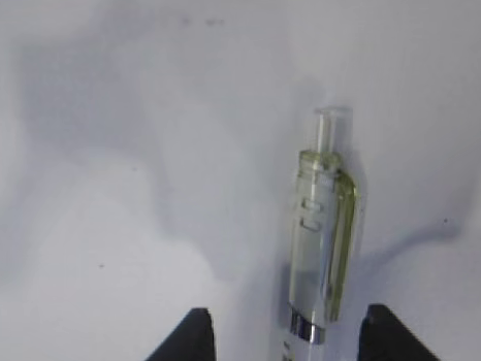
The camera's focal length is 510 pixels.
The distance from the gripper fingertips to the pen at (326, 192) is what? Round it. Reply in plain English. Answer: Around 3 cm to the pen.
